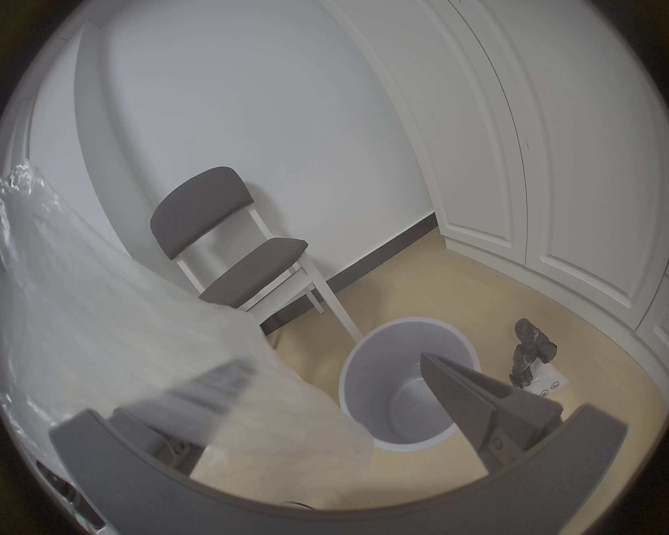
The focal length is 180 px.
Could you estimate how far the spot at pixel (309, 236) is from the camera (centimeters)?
The depth is 83.0 centimeters.
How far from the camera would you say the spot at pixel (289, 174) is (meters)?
Somewhere near 0.702 meters.
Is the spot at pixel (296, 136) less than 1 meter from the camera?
Yes
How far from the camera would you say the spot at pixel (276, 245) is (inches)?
The camera is 19.4 inches from the spot at pixel (276, 245).
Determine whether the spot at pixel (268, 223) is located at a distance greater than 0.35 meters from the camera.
Yes
